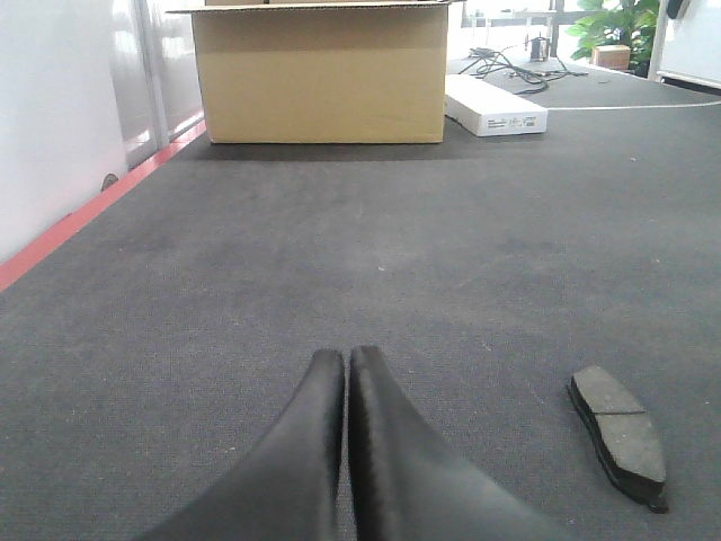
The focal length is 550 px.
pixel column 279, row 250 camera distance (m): 0.621
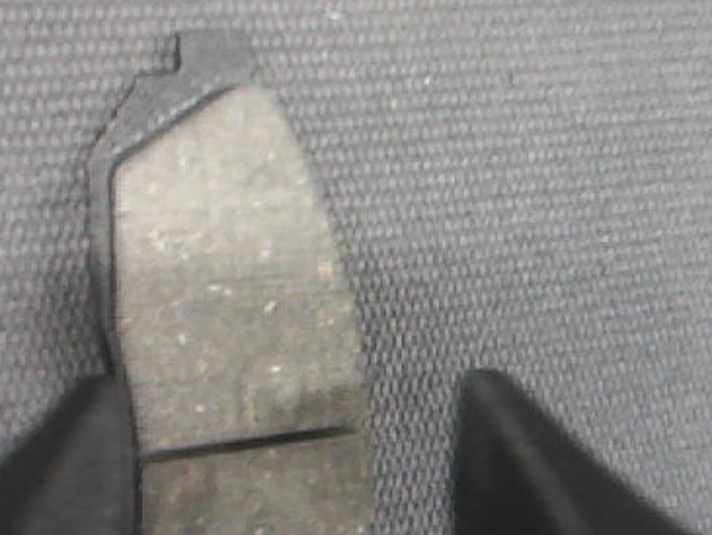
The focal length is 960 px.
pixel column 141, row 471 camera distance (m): 0.131
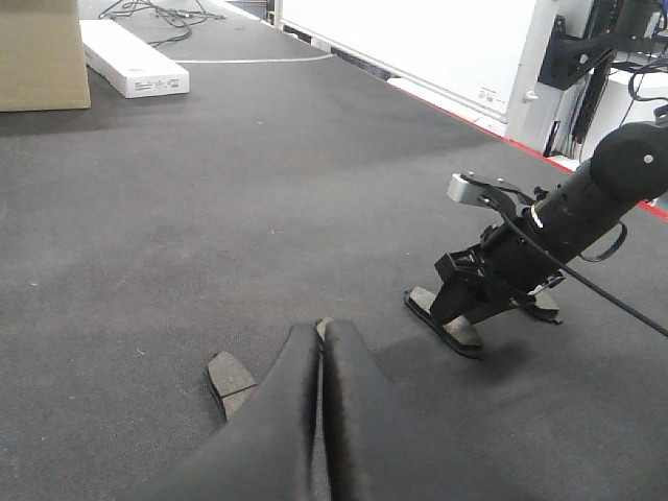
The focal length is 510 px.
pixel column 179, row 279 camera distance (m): 0.576
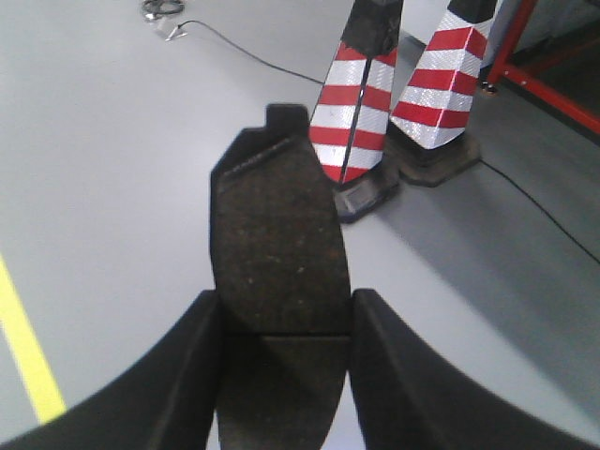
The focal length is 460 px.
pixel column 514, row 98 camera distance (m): 2.009
